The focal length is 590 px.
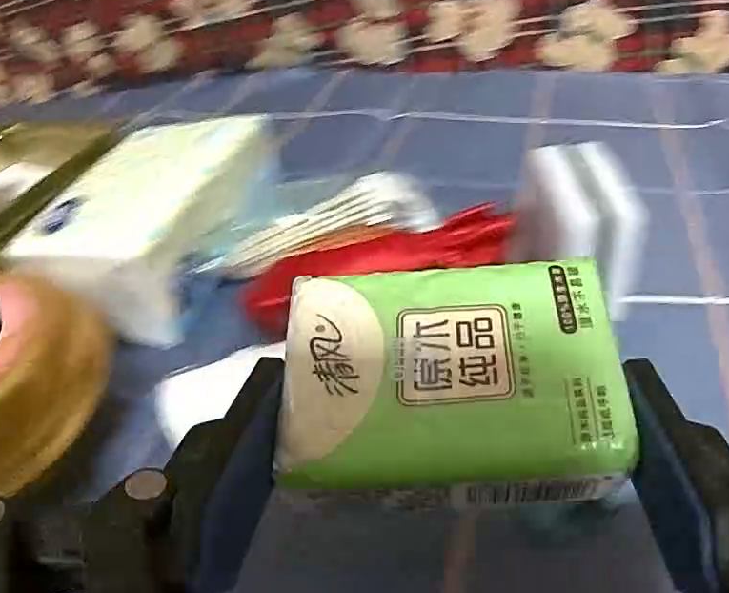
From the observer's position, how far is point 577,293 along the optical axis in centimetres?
11.7

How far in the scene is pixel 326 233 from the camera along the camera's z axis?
0.26 metres

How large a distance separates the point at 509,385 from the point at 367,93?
0.39 metres

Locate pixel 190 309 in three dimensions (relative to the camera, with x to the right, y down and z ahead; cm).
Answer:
(-7.8, 0.7, 25.6)

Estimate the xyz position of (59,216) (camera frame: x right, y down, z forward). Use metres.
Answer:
(-0.148, -0.033, 0.254)

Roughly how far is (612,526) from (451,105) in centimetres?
33.6

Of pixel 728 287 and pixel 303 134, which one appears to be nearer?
pixel 728 287

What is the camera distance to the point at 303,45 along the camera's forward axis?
50.4cm

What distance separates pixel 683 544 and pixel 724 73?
467mm

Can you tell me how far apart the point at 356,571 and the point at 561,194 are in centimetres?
14.3

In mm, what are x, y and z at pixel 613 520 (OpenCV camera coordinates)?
(71, 70, 156)

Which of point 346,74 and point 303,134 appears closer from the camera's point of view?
point 303,134

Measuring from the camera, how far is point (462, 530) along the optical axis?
166 mm

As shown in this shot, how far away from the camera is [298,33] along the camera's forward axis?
19.54 inches

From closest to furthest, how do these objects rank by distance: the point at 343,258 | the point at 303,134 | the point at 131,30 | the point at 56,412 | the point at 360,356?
1. the point at 360,356
2. the point at 56,412
3. the point at 343,258
4. the point at 303,134
5. the point at 131,30

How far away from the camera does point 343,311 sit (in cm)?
12.1

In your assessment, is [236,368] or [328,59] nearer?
[236,368]

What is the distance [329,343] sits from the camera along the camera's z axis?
116mm

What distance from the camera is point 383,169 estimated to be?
1.147ft

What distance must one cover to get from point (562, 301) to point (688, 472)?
0.05 meters

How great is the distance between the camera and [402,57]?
1.617 feet

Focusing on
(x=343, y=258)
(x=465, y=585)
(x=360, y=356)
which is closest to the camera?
(x=360, y=356)

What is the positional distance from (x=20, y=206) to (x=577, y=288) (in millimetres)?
293
